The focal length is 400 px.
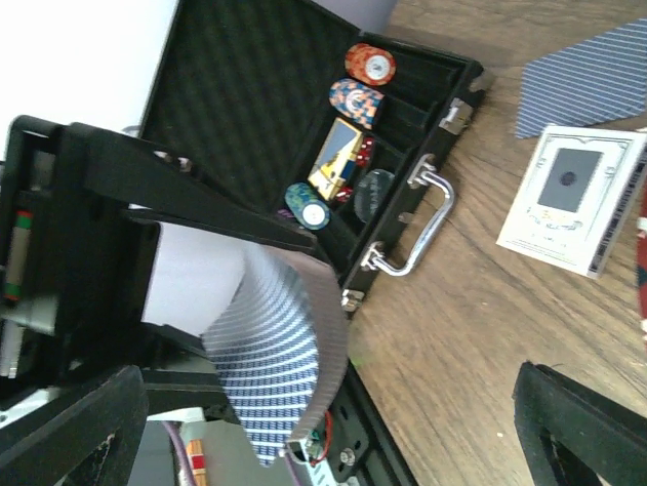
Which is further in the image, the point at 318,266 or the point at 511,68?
the point at 511,68

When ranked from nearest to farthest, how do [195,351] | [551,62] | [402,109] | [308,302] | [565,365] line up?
[308,302]
[195,351]
[565,365]
[551,62]
[402,109]

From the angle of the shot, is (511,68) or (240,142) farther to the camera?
(240,142)

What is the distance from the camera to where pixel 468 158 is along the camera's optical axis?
14.02 inches

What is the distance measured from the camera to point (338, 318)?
0.398 feet

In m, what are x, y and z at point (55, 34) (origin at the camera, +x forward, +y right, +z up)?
(0.449, -0.303, 0.236)

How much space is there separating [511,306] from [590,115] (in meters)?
0.144

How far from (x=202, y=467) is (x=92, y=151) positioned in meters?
0.729

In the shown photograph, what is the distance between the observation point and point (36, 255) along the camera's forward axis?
0.127 metres

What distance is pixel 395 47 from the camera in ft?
1.444

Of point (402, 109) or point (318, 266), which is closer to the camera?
point (318, 266)

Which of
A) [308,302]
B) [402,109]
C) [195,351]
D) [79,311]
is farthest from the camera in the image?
[402,109]

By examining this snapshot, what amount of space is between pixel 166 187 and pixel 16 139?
0.048 meters

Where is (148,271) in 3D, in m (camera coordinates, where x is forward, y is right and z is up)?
(0.185, -0.081, -0.013)

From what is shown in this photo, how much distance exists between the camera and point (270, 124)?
1.754 feet

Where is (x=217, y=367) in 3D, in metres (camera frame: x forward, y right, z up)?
(0.159, -0.042, -0.050)

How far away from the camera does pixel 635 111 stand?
25.1 centimetres

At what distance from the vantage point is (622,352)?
23.2 cm

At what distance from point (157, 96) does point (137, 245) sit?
15.46 inches

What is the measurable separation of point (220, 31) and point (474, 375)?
46.1 cm

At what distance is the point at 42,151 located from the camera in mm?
129

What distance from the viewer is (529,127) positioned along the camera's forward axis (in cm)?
31.1

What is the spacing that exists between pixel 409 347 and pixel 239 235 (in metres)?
0.274
